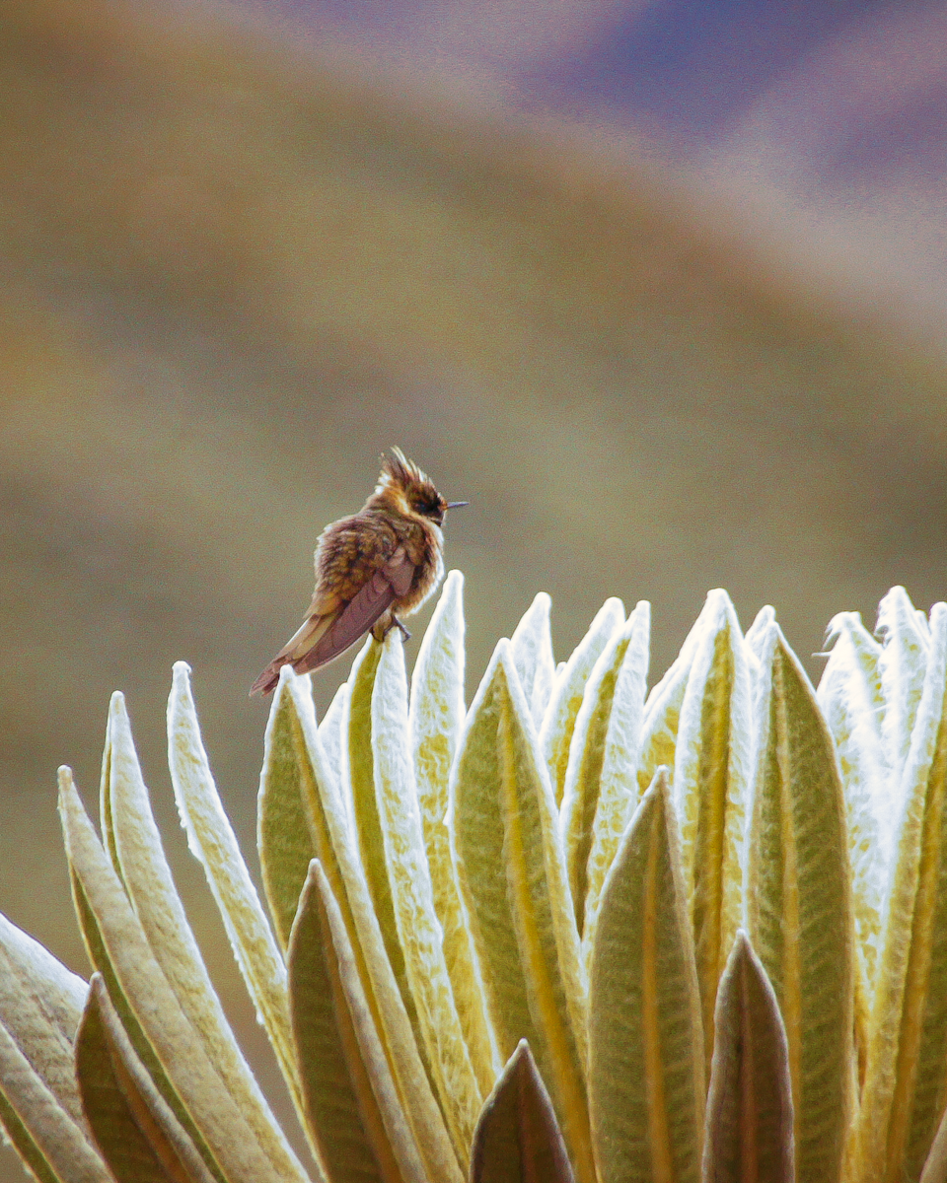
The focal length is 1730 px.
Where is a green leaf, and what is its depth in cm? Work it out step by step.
Pixel: (419, 903)
Edges: (391, 633), (462, 1163)
Apparent size = sqrt((462 - 391)^2 + (1163 - 633)^2) = 535 px
Actual size ≈ 20.5 cm
Depth = focal length * actual size / apparent size = 1730 * 20.5 / 535 = 66.3 cm
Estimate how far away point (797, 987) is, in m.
0.605
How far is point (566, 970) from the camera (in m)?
0.625
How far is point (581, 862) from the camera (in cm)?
67.3
